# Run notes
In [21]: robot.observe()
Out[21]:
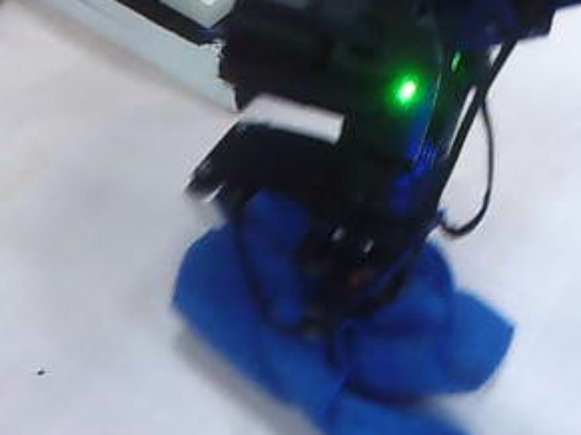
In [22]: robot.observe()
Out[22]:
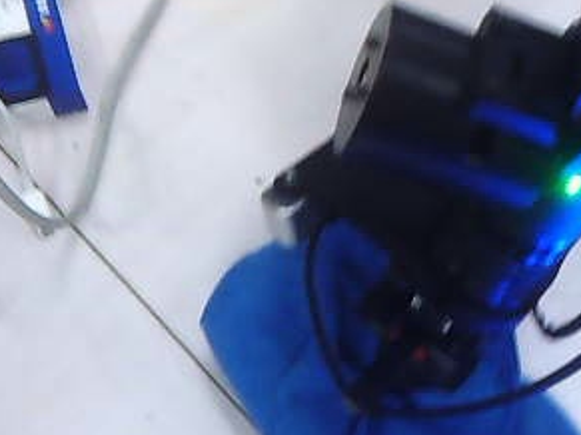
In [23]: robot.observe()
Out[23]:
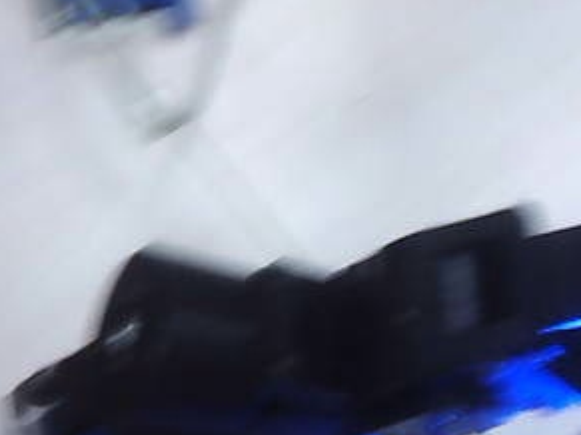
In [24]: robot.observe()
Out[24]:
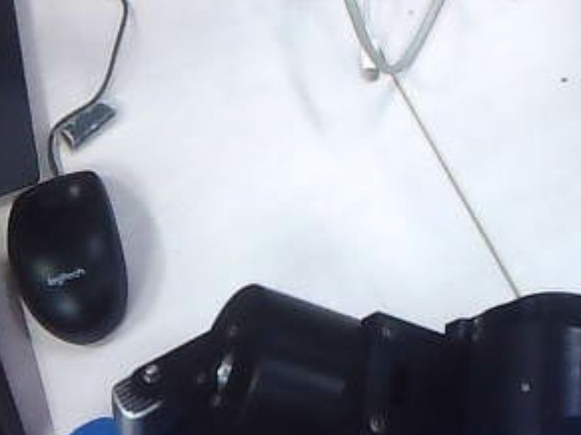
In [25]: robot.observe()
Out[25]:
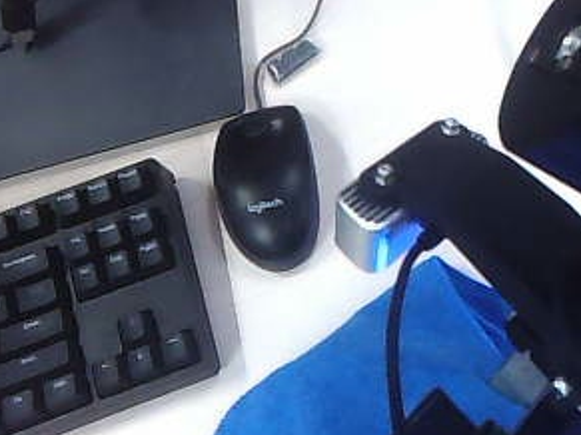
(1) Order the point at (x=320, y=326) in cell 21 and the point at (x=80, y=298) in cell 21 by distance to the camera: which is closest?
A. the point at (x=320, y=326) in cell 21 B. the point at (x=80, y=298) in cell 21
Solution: A. the point at (x=320, y=326) in cell 21
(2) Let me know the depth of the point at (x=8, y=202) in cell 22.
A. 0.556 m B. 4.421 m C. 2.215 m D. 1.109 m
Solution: A. 0.556 m
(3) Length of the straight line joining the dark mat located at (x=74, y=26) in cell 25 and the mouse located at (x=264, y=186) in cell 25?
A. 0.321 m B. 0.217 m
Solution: B. 0.217 m
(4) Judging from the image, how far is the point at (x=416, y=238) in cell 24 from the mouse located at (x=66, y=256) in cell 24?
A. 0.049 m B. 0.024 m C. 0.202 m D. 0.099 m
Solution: C. 0.202 m
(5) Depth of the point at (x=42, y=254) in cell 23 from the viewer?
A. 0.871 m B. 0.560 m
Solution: B. 0.560 m
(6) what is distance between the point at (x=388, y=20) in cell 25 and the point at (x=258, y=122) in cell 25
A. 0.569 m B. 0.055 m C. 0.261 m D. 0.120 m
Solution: D. 0.120 m
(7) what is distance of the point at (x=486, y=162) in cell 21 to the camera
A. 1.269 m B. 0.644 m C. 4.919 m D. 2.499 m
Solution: B. 0.644 m
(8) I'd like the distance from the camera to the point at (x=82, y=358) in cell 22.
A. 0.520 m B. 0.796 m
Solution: A. 0.520 m
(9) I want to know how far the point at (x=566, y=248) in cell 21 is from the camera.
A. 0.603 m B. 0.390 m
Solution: A. 0.603 m
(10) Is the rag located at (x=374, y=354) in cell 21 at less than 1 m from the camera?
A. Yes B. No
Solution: A. Yes
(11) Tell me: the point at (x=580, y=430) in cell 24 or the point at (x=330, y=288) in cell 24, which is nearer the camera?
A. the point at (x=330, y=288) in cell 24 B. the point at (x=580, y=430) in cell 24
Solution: B. the point at (x=580, y=430) in cell 24
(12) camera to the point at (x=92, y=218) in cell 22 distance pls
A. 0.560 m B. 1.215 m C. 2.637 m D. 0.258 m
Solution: A. 0.560 m
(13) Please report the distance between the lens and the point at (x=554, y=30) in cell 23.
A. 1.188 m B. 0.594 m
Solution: B. 0.594 m
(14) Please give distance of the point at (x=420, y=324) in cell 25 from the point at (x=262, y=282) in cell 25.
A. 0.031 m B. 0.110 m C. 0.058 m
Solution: B. 0.110 m
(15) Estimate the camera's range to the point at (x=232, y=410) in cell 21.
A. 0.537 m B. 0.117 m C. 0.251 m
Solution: A. 0.537 m
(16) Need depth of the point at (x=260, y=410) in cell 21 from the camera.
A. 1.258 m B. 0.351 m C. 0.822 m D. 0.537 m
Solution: D. 0.537 m
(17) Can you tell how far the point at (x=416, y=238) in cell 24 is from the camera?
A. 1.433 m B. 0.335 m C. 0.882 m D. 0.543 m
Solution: D. 0.543 m
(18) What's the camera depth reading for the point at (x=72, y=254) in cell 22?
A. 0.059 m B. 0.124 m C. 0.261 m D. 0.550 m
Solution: D. 0.550 m
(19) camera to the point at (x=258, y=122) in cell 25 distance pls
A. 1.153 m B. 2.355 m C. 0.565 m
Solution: C. 0.565 m
